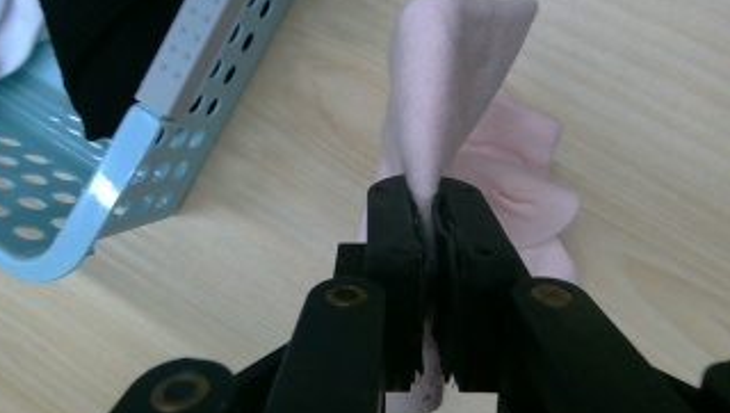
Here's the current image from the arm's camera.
From where this photo was taken, how far away is pixel (190, 318)? (in meters) Format: JSON
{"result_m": 0.239}
I want the one farther from the camera, pixel (717, 306) or pixel (149, 290). Format: JSON
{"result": "pixel (149, 290)"}
Give the 3D distance separating pixel (623, 169) and pixel (717, 306). (in meters) Format: JSON
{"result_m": 0.069}
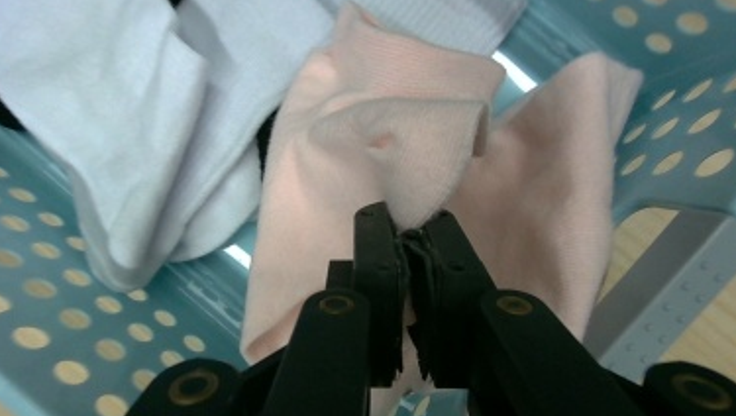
From where this photo was taken, how far away is the white cloth @ (132, 124)? (in meters) Format: JSON
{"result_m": 0.155}
I want the one farther from the camera, pixel (450, 230) or pixel (581, 18). Format: JSON
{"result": "pixel (581, 18)"}
Give the 3D distance separating pixel (130, 312) and the white cloth @ (132, 124). (in meters) Format: JSON
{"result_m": 0.069}
